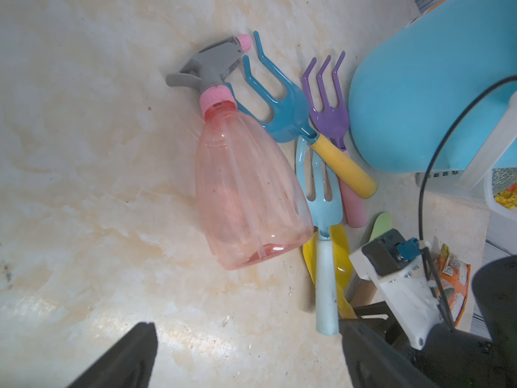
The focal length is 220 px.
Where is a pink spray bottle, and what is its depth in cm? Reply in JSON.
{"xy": [256, 217], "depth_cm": 14.4}
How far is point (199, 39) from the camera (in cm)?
20.0
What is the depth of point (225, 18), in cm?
21.2
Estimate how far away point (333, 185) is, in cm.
28.9
